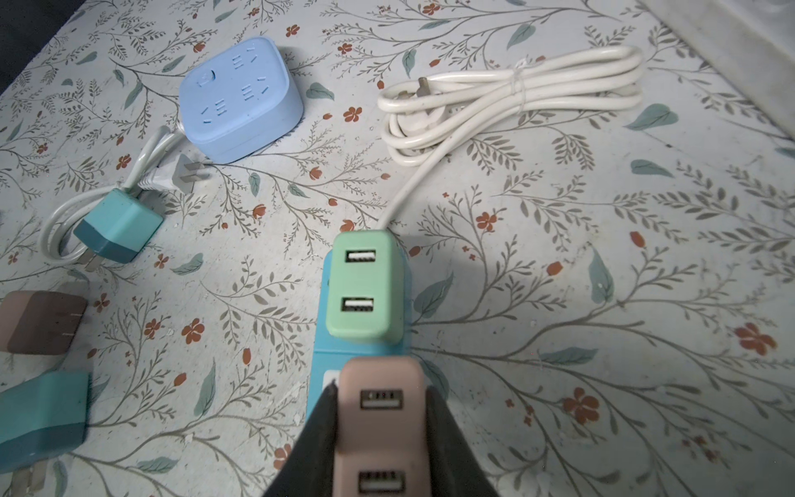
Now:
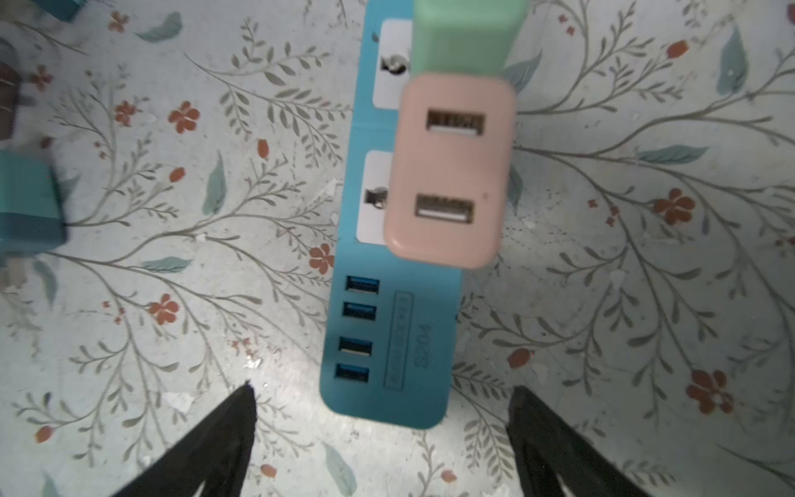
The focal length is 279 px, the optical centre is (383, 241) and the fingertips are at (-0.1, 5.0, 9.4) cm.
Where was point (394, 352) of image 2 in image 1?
out of view
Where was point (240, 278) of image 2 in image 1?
[215, 479]
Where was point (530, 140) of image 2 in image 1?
[451, 345]
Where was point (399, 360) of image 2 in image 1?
out of view
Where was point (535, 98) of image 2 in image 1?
[451, 309]
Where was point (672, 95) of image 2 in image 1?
[558, 305]
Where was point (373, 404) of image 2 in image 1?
out of view
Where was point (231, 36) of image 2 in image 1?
[234, 269]
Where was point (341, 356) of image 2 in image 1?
out of view
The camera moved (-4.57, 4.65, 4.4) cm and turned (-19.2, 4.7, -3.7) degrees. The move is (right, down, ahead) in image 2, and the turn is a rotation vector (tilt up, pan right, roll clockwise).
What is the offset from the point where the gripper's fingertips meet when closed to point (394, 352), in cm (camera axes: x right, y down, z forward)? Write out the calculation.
Same point in image 1: out of view, so can't triangulate
Depth ≈ 10.2 cm
Right of the camera ≈ 0.4 cm
Down from the camera ≈ 3.8 cm
Offset = (right, down, depth) - fingertips = (0.4, 3.8, 10.2) - (-0.1, 5.0, 9.4) = (0.5, -1.2, 0.8) cm
Between the fingers? maybe
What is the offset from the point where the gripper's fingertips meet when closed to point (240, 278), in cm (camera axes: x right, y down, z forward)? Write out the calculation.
Same point in image 1: (215, 479)
Lens distortion: small, but non-square pixels can throw off triangulation
Depth ≈ 14.3 cm
Right of the camera = (x - centre x) · depth / focal length = (240 - 383) · 14.3 / 279 = -7.3 cm
Down from the camera = (y - centre y) · depth / focal length = (278 - 241) · 14.3 / 279 = 1.9 cm
Offset = (right, down, depth) - fingertips = (-7.3, 1.9, 14.3) - (-0.1, 5.0, 9.4) = (-7.2, -3.1, 4.9) cm
Between the fingers? no
